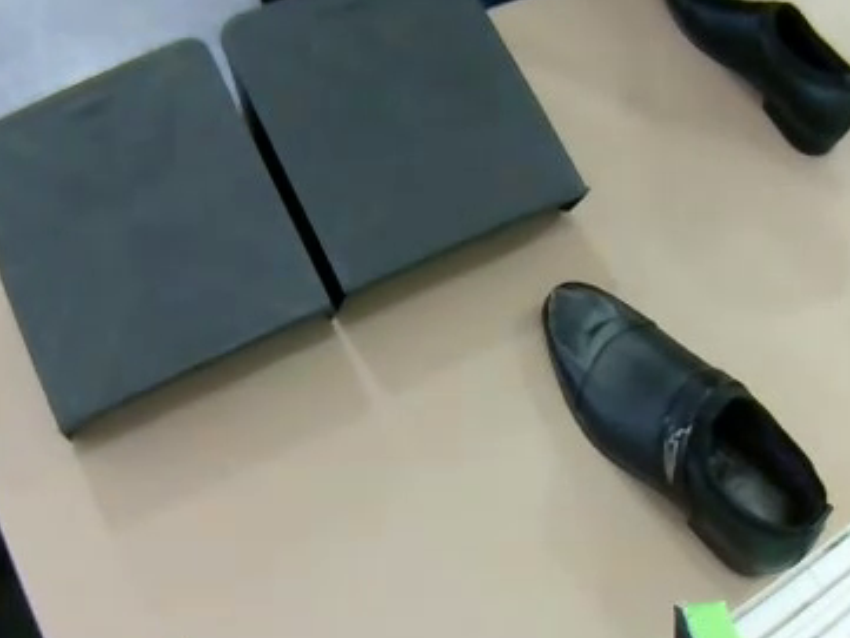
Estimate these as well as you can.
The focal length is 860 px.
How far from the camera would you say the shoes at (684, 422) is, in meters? 0.562 m
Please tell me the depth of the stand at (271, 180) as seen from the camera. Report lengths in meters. 0.635 m
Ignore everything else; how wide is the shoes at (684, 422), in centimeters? 10.0 cm
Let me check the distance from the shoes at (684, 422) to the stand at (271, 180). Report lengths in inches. 14.0 in
